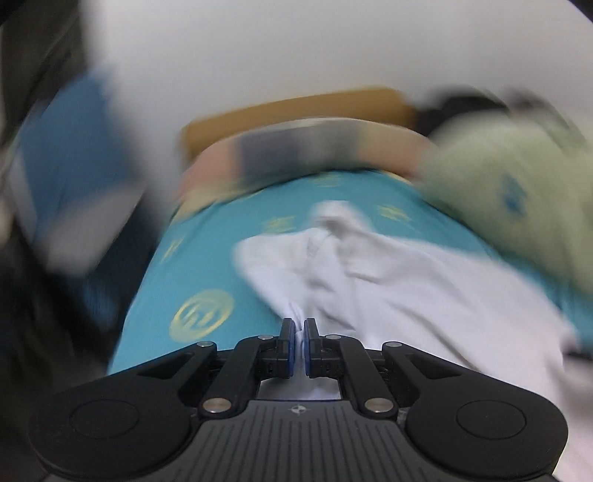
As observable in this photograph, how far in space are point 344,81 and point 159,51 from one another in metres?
0.714

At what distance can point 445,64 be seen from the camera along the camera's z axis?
2.579 ft

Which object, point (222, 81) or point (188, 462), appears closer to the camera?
point (188, 462)

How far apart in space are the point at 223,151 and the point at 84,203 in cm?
53.5

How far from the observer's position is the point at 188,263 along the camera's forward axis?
38.4cm

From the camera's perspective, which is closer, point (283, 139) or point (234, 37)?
point (283, 139)

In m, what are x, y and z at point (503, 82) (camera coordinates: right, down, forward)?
(0.769, -0.657, 0.660)

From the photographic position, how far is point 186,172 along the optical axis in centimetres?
61.4

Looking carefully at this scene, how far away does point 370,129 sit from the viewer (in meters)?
0.600

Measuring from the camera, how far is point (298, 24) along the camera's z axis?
723 millimetres

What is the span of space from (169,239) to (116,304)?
46.4 centimetres

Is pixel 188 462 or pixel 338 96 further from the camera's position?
pixel 338 96

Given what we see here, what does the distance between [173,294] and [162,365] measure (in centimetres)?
27.9

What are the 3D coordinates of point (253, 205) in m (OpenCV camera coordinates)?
(-0.084, -0.097, 0.507)

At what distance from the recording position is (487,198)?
33.1 centimetres

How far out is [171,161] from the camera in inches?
38.43

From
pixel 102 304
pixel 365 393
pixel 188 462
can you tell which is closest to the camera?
pixel 188 462

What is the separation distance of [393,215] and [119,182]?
89.6 centimetres

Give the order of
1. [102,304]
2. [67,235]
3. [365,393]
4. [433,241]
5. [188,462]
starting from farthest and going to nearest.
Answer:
[102,304], [67,235], [433,241], [365,393], [188,462]

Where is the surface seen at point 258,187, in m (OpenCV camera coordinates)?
(-0.084, -0.150, 0.576)

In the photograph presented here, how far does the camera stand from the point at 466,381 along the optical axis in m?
0.063

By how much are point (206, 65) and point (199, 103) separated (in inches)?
6.00

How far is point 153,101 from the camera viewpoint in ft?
2.739
